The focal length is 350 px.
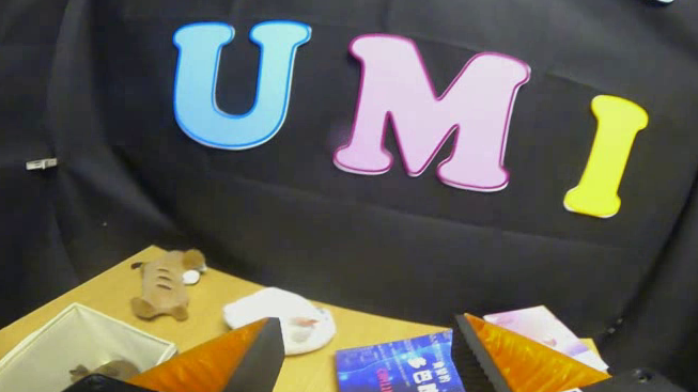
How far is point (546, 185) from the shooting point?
2.120ft

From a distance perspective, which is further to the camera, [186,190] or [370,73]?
[186,190]

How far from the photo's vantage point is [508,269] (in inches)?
28.18

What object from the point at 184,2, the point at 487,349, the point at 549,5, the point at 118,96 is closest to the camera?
the point at 487,349

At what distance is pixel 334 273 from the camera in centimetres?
79.9

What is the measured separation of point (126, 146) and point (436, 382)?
966 mm

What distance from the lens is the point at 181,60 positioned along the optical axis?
70.8 centimetres

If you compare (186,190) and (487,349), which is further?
(186,190)

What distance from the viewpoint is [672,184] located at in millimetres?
574

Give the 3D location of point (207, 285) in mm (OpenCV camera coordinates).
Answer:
(-331, 241, 750)

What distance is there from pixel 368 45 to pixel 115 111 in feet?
2.354

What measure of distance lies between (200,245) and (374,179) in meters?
0.519

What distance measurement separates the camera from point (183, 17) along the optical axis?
0.676 m

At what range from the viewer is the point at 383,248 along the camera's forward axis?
753 mm

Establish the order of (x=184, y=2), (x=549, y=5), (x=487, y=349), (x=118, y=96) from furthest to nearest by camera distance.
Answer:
(x=118, y=96), (x=184, y=2), (x=549, y=5), (x=487, y=349)

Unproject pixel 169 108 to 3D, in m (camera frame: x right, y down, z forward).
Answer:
(-0.445, -0.241, 0.758)

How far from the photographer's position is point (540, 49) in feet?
1.854

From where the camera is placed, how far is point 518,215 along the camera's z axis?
67.5cm

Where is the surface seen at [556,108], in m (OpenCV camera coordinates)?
(0.414, -0.200, 0.596)

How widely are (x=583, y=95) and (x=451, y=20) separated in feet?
1.057

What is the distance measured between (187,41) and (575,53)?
2.825ft

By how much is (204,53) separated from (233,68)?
0.093 metres

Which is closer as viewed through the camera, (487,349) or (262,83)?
(487,349)
